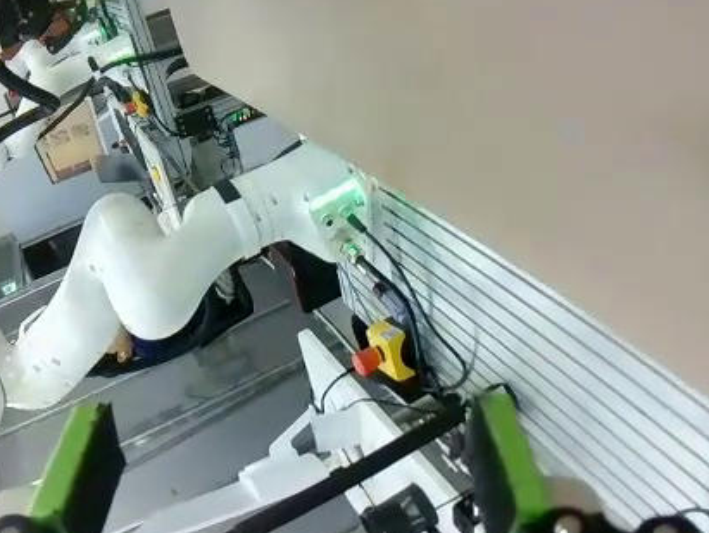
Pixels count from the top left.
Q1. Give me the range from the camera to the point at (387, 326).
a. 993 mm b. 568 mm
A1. a.

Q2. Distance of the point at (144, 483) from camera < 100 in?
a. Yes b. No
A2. b.

